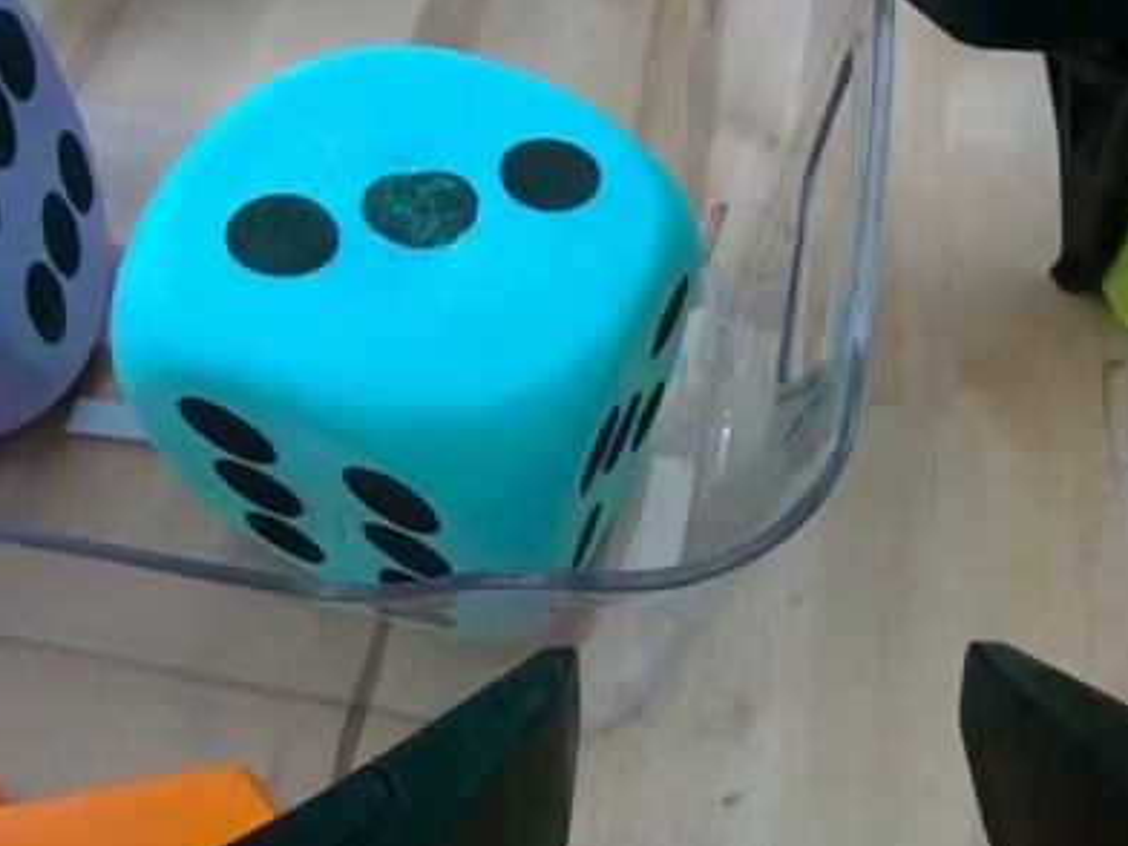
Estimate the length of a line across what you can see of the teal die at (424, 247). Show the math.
Physical size ≈ 10.2 cm
Edges: (302, 565), (494, 65)
Size in the image = √((494 - 302)² + (565 - 65)²) = 536 px
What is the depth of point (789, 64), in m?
0.308
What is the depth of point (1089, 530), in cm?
24.1
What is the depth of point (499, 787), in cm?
7.4
